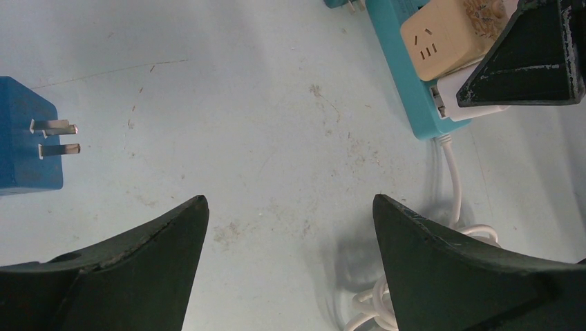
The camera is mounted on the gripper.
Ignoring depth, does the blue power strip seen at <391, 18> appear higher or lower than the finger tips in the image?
higher
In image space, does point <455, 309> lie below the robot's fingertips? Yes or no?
yes
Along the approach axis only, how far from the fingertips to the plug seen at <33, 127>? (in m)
0.046 meters
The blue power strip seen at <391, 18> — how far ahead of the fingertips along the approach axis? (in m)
0.204 meters
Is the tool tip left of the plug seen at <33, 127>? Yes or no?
no
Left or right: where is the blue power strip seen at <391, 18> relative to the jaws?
right
